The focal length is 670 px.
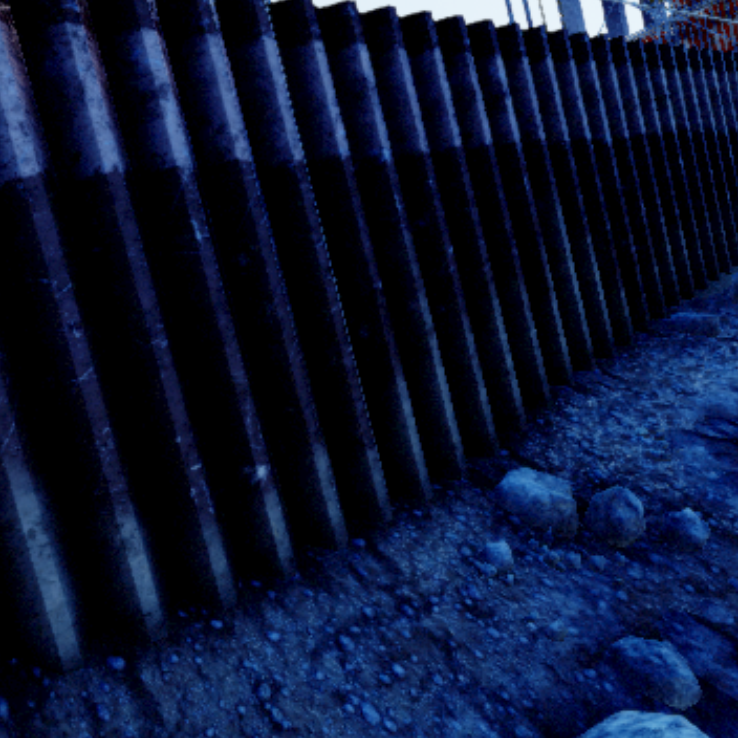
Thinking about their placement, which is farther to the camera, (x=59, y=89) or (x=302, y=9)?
(x=302, y=9)

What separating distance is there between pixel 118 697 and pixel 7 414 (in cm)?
158

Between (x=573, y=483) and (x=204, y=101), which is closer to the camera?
(x=204, y=101)

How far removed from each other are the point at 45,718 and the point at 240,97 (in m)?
4.04

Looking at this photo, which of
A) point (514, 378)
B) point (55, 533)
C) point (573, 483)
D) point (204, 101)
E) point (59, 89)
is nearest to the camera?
point (55, 533)

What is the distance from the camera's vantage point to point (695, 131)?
10.6 metres

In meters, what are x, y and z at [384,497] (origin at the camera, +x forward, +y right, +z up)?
(5.13, 0.08, -0.97)

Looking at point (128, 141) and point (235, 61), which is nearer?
point (128, 141)

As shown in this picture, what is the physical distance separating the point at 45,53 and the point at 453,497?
4290 mm

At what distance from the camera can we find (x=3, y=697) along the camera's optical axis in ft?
10.1

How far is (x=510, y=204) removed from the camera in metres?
7.01

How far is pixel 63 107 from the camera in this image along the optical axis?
3.66 m

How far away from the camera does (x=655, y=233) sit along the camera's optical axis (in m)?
9.26

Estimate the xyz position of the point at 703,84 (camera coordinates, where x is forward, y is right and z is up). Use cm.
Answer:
(1085, 480, 420)

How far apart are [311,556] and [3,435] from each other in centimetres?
227

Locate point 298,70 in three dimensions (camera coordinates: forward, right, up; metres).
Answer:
(5.07, -0.56, 2.27)

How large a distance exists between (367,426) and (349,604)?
1.31 m

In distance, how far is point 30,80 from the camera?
3.58 m

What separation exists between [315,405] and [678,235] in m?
6.78

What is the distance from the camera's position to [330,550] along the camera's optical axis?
186 inches

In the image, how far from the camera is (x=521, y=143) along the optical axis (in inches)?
277

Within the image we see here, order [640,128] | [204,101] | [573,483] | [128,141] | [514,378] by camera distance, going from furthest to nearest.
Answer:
[640,128] → [514,378] → [573,483] → [204,101] → [128,141]

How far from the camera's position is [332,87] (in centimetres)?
516
